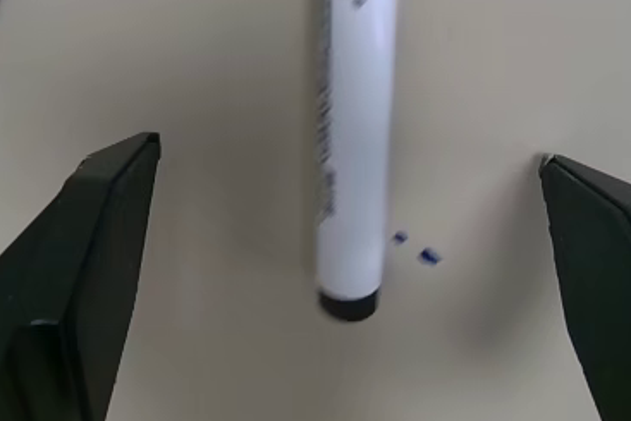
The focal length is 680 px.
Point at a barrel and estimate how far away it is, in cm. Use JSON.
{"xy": [356, 62], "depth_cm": 12.2}
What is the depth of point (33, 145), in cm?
17.5
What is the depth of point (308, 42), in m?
0.136
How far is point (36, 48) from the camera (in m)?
0.160
